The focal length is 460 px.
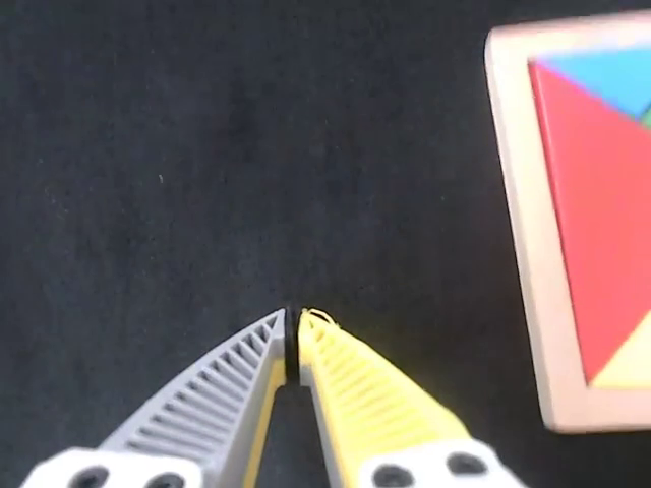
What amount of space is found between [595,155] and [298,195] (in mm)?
85

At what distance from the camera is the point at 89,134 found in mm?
154

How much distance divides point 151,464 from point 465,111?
12.5 cm

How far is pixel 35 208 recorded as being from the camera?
0.496 ft

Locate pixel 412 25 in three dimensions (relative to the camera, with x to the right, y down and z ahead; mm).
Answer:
(31, -68, 149)

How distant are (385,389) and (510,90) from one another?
95 millimetres

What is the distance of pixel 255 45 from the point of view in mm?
153

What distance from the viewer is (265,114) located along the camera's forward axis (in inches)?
5.85

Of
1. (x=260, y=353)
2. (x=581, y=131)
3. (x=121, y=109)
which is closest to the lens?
(x=260, y=353)

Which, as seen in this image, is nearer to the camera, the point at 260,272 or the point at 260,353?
the point at 260,353

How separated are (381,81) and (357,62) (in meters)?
0.010

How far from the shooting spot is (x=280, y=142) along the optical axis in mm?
146

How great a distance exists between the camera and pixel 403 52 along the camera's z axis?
0.484ft

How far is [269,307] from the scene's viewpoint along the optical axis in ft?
0.454

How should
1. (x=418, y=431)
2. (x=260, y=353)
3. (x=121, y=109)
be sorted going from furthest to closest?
(x=121, y=109)
(x=260, y=353)
(x=418, y=431)

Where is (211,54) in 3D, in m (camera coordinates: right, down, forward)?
(-0.034, -0.061, 0.154)

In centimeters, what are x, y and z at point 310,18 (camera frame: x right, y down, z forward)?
(-0.1, -7.2, 15.3)

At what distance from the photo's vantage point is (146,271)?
14.4 cm

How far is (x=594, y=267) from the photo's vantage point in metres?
0.126

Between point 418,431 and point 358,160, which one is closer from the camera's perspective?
point 418,431

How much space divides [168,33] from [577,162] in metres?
0.135

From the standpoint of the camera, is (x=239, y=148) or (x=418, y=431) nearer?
(x=418, y=431)

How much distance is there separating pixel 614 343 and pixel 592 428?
0.92 inches
